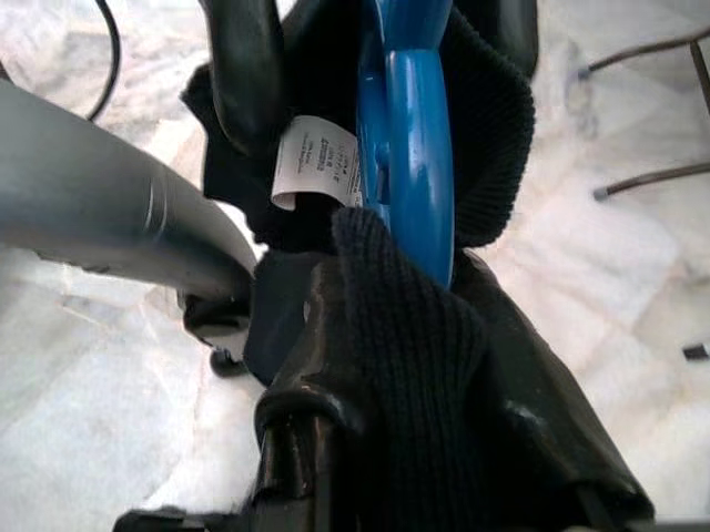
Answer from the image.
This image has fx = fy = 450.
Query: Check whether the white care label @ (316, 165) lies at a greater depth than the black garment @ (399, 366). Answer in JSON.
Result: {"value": true}
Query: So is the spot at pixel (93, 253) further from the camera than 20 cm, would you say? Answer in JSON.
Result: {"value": true}
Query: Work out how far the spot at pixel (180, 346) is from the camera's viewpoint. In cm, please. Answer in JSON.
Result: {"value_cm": 82.8}
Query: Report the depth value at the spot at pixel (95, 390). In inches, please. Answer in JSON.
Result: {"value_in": 31.3}
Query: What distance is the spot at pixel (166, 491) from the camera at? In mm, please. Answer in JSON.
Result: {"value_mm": 718}
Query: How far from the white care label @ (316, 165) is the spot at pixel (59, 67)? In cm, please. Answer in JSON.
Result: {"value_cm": 135.0}
